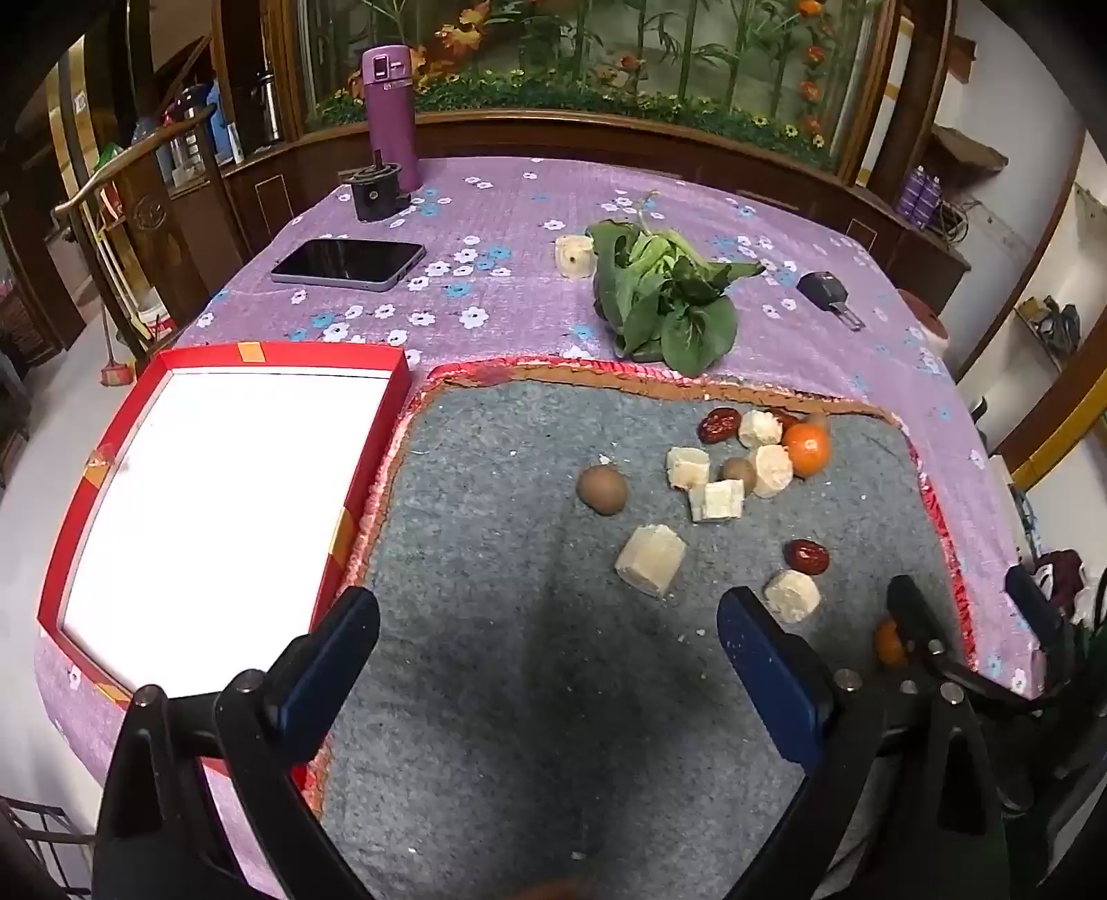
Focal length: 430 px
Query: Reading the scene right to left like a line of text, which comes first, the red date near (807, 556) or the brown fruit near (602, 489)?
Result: the red date
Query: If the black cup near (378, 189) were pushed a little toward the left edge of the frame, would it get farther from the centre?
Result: yes
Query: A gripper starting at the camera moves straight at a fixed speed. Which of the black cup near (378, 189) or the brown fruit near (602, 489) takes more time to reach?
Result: the black cup
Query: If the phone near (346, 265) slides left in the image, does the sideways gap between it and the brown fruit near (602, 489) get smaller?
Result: no
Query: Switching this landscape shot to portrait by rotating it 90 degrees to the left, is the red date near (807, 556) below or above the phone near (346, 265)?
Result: above
